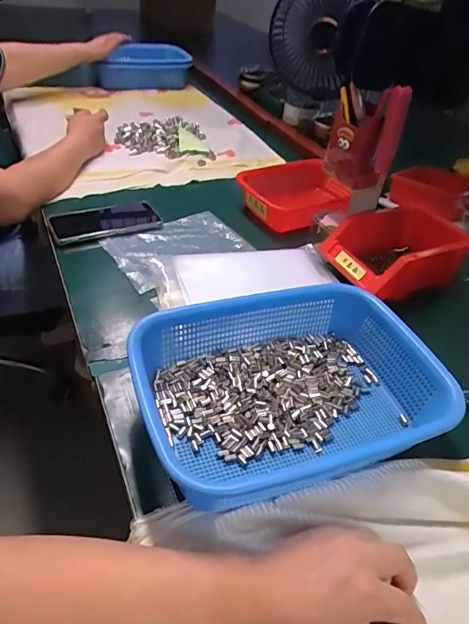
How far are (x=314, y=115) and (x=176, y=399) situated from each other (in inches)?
34.57

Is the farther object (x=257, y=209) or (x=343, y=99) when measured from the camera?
(x=257, y=209)

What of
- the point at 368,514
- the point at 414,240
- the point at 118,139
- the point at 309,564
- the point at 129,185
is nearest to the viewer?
the point at 309,564

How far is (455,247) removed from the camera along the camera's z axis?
0.597 meters

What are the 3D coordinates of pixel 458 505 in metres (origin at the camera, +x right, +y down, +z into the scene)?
(0.187, 0.162, 0.369)

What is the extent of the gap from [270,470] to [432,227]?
476 mm

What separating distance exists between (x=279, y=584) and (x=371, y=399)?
9.32 inches

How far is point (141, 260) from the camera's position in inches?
25.07

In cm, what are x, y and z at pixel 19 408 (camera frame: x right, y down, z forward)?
(-63.6, 28.5, 130.5)

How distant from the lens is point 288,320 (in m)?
0.512

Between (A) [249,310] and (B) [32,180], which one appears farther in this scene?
(B) [32,180]

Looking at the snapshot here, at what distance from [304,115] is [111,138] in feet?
1.532

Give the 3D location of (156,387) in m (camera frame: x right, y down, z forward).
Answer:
(-0.081, 0.078, 0.458)

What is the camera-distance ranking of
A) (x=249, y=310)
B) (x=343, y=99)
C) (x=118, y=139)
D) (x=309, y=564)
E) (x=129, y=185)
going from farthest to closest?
(x=118, y=139)
(x=129, y=185)
(x=343, y=99)
(x=249, y=310)
(x=309, y=564)

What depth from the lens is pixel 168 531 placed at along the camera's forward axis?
354 mm

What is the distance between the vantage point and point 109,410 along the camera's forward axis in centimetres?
43.8

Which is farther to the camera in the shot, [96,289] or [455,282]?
[455,282]

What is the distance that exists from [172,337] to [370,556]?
0.865ft

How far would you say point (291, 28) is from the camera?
2.031 feet

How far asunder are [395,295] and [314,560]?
0.399m

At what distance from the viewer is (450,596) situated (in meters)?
0.345

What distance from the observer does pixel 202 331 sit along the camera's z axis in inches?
18.66

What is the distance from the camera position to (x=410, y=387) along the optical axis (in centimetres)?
46.6
